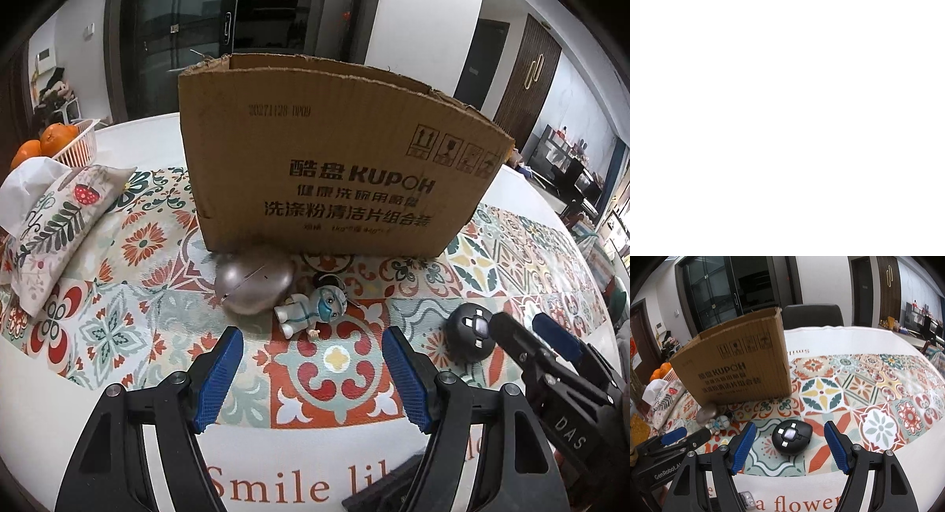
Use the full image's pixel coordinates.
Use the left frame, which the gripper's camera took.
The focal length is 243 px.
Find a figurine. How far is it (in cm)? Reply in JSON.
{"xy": [311, 313], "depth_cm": 16.0}
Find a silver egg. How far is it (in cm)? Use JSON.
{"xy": [254, 285], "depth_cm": 16.1}
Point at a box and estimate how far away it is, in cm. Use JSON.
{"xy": [339, 165], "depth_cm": 13.9}
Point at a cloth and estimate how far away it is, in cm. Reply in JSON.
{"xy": [118, 331], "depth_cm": 14.5}
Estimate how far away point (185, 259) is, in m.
0.196
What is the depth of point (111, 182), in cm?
20.9
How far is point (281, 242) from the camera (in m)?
0.194
